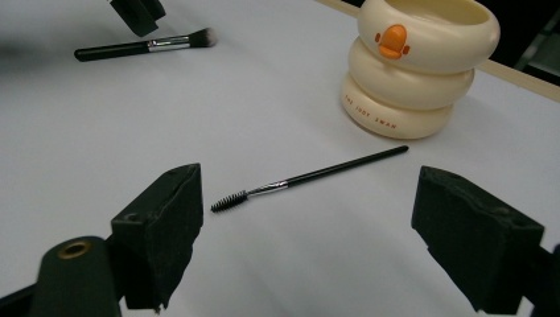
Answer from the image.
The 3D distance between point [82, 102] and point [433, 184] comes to 11.8 in.
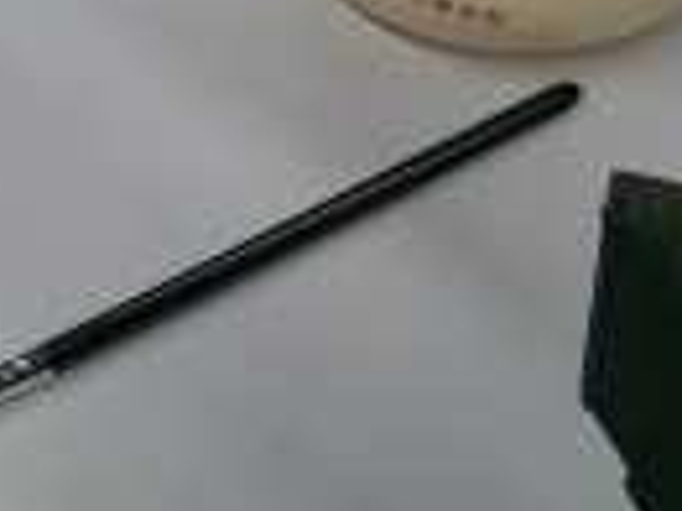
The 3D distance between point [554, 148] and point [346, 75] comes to 1.7 in.
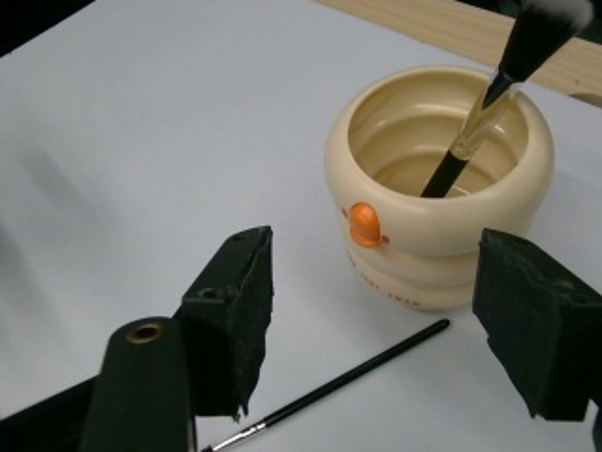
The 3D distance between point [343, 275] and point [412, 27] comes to 11.4 in.
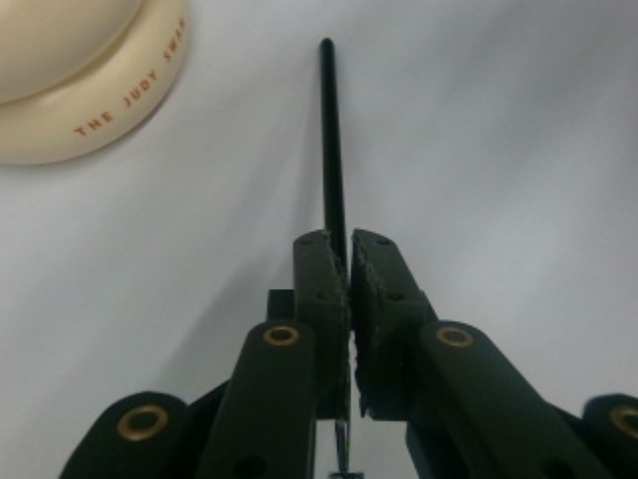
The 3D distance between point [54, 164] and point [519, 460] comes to 6.5 in.
